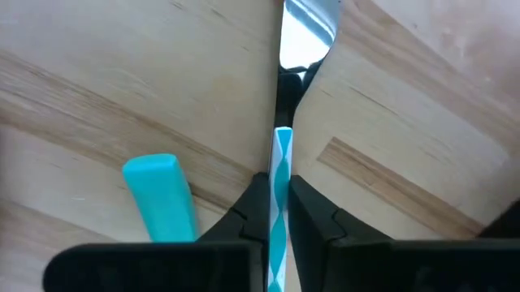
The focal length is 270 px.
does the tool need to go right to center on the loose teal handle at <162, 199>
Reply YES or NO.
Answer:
NO.
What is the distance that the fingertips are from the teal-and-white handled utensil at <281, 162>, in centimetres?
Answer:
1.9cm.
